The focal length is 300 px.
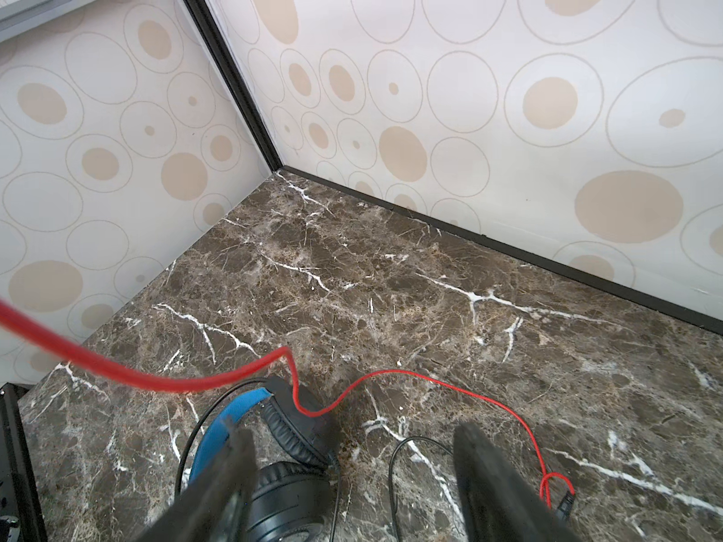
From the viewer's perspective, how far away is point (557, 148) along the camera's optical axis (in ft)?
1.269

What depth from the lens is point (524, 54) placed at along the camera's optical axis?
34.0 cm

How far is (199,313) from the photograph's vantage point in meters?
0.583

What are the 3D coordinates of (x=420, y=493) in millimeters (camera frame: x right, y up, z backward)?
(67, -235, -346)

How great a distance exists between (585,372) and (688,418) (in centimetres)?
9.3

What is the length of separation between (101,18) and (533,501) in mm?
810

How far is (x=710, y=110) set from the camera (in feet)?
0.922

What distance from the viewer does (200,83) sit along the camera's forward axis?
2.191 ft

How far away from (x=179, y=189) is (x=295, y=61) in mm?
389

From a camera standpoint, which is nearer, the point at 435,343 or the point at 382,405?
the point at 382,405

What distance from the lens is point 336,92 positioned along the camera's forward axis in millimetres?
558

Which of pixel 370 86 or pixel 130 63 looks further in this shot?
pixel 130 63

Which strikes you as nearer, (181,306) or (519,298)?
(519,298)

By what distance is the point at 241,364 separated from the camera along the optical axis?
0.496 metres

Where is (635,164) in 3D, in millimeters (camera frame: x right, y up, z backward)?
(309, 113, -347)

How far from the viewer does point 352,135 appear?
1.993 feet

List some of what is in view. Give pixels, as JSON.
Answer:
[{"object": "red cord", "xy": [111, 371]}]

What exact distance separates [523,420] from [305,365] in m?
0.298
